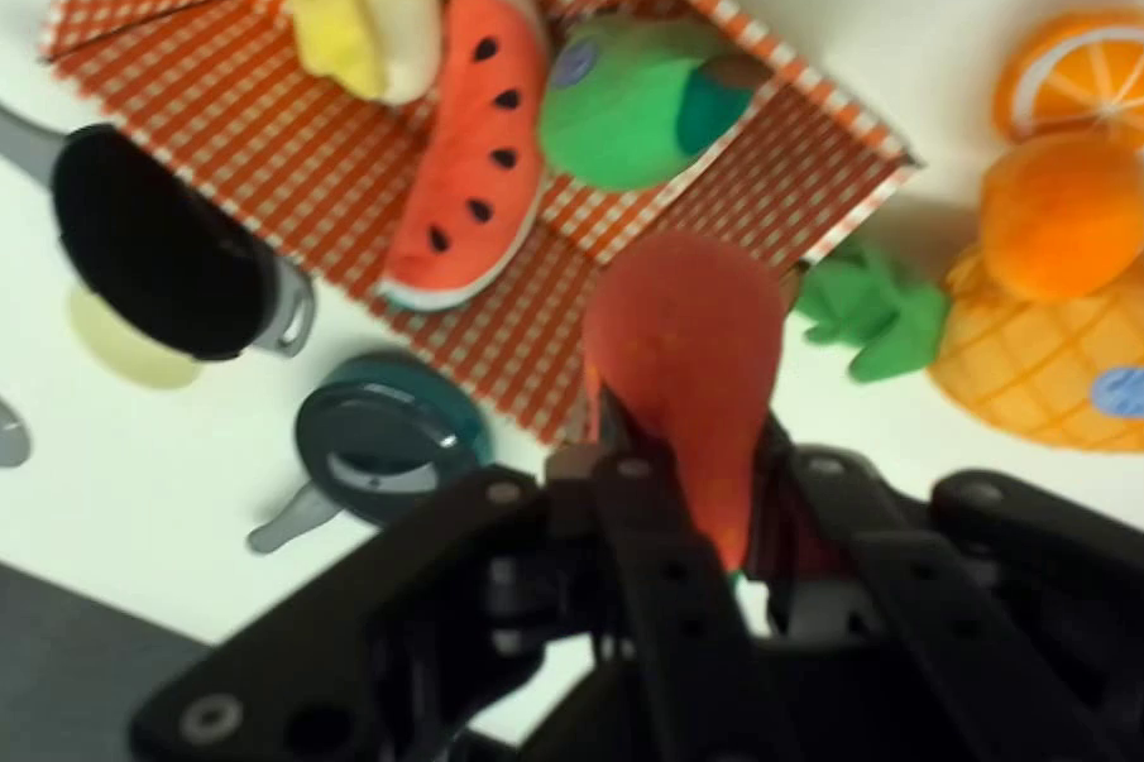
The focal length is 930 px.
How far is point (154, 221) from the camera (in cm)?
45.7
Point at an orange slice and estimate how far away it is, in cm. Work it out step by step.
Location: (1097, 87)
Endpoints: (1089, 122), (1096, 9)
Apparent size = sqrt((1096 - 1089)^2 + (122 - 9)^2) = 113 px
Real size ≈ 3.7 cm
Distance = focal length * real size / apparent size = 930 * 3.7 / 113 = 30.5 cm
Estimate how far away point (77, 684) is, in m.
1.214
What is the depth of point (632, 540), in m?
0.104
